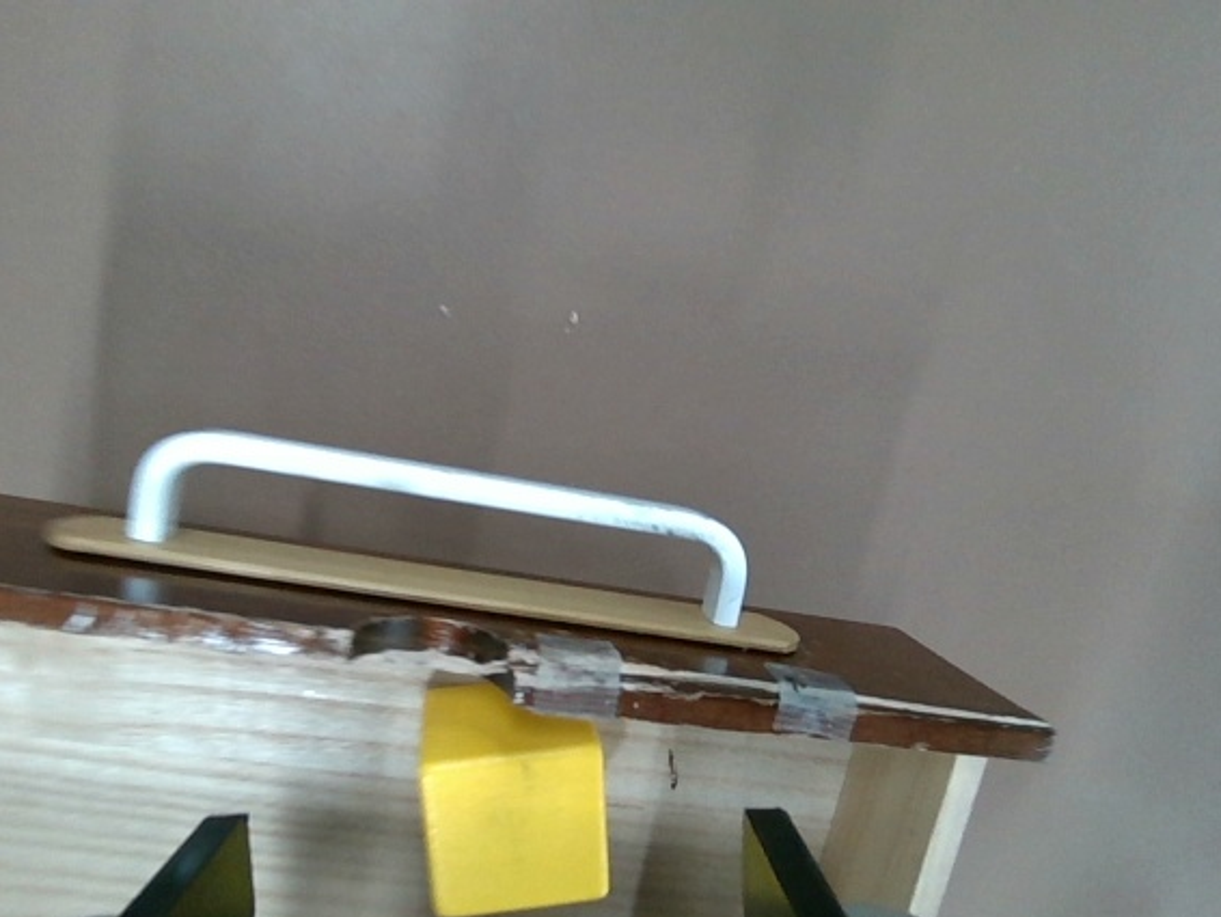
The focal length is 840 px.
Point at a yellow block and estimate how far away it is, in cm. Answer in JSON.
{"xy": [512, 777], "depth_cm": 22.1}
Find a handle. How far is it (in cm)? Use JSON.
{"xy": [152, 512], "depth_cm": 21.2}
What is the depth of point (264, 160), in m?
0.325
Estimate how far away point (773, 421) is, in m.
0.377
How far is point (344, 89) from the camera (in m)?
0.322
